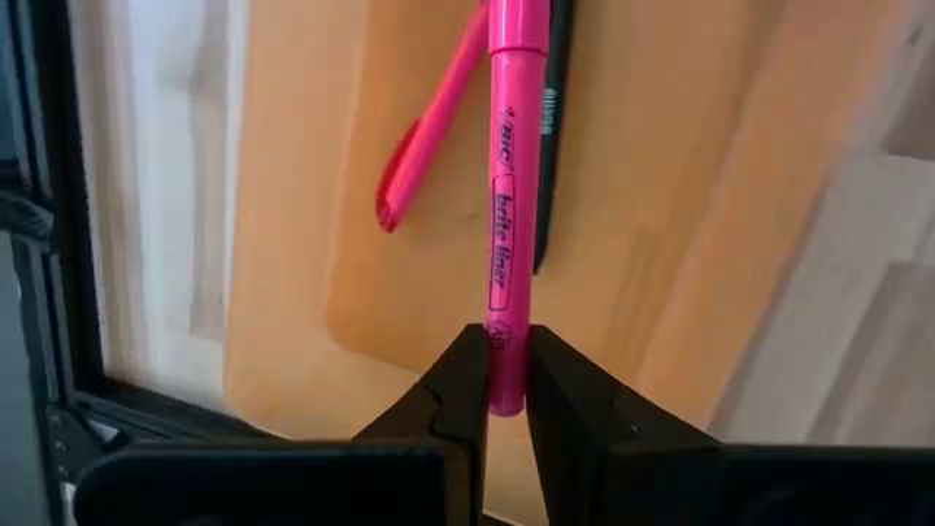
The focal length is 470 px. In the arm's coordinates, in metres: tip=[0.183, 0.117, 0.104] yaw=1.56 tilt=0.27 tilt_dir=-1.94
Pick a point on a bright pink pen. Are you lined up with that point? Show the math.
Bright pink pen: at (528, 78)
Spot straight below the gripper: (558, 244)
Gap right in the picture ≈ 0.002 m
Gap up in the picture ≈ 0.059 m
Picture right, in the arm's axes = (cos(yaw), sin(yaw)) = (cos(1.56), sin(1.56)) = (0.011, 1.000)
Picture up, in the arm's axes = (-sin(yaw), cos(yaw)) = (-1.000, 0.011)
Move = gap right · picture right + gap up · picture up = 0.002 · (0.011, 1.000) + 0.059 · (-1.000, 0.011) = (-0.059, 0.003) m
Target = tip + move = (0.183, 0.117) + (-0.059, 0.003) = (0.124, 0.120) m
Length of the move = √((-0.059)² + 0.003²) = 0.059 m
Lined up (within 0.02 m)? 0.059 ≥ 0.02, so no
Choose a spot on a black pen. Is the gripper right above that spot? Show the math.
Black pen: at (557, 88)
Spot straight below the gripper: (558, 244)
Gap right in the picture ≈ -0.002 m
Gap up in the picture ≈ 0.069 m
Picture right, in the arm's axes = (cos(yaw), sin(yaw)) = (cos(1.56), sin(1.56)) = (0.011, 1.000)
Picture up, in the arm's axes = (-sin(yaw), cos(yaw)) = (-1.000, 0.011)
Move = gap right · picture right + gap up · picture up = -0.002 · (0.011, 1.000) + 0.069 · (-1.000, 0.011) = (-0.069, -0.001) m
Target = tip + move = (0.183, 0.117) + (-0.069, -0.001) = (0.114, 0.116) m
Length of the move = √((-0.069)² + (-0.001)²) = 0.069 m
Lined up (within 0.02 m)? 0.069 ≥ 0.02, so no
